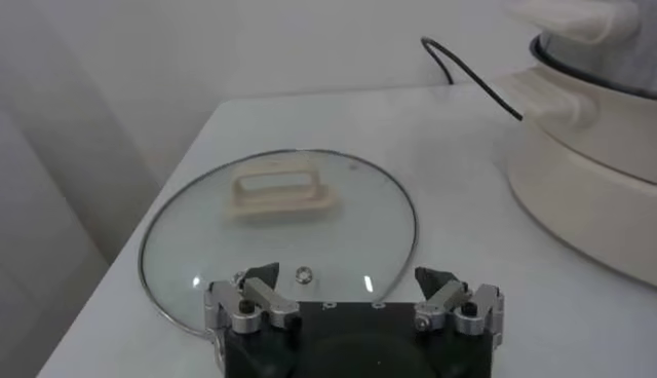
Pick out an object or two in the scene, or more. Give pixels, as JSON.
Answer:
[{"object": "glass lid", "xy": [196, 257]}]

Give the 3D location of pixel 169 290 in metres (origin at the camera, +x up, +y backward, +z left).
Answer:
(-0.083, -0.282, 0.135)

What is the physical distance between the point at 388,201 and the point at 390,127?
0.607ft

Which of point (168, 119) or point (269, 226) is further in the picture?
point (168, 119)

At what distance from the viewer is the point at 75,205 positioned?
761 millimetres

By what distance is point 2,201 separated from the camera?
48.0 cm

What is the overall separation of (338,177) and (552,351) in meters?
0.26

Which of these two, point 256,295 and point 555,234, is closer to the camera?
point 256,295

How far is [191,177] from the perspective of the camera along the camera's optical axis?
43.0 centimetres

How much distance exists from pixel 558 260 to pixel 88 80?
29.50 inches

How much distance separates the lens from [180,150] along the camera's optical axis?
693mm

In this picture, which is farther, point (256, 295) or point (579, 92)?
point (579, 92)

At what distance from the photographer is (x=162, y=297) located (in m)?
0.28

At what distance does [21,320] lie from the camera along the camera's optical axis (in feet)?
1.62

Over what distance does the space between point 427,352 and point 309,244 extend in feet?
0.64

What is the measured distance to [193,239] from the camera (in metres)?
0.33

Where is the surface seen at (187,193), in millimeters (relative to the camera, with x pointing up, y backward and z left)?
(-4, -395, 167)

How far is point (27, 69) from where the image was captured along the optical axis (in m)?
0.58
